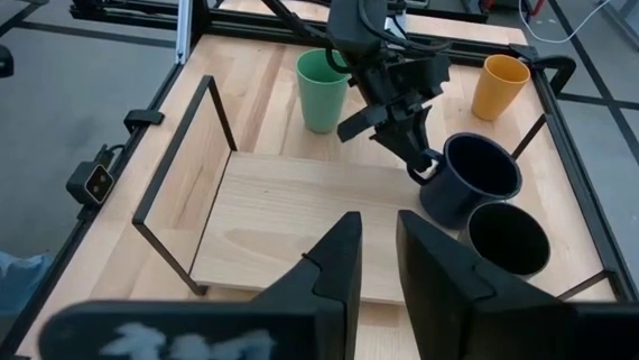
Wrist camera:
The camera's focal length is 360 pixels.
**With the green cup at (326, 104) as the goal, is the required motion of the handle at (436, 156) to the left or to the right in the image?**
left

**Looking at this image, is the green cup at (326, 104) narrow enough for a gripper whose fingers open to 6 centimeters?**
no

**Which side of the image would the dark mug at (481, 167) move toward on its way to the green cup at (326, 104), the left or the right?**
left

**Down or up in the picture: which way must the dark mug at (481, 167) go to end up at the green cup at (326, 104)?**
up

